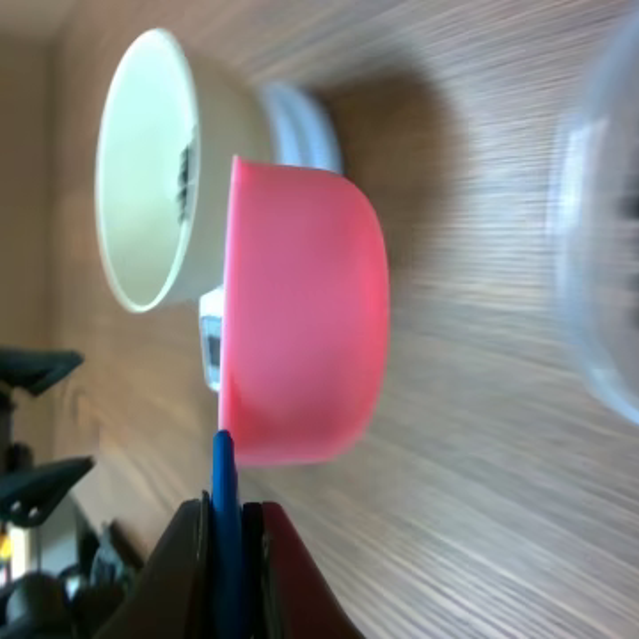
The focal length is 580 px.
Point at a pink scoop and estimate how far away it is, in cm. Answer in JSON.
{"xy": [306, 256], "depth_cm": 12.0}
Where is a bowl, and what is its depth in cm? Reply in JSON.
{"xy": [164, 135], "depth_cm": 42.6}
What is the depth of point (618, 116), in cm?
15.0
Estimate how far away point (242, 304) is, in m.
0.116
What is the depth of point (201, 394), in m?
0.530
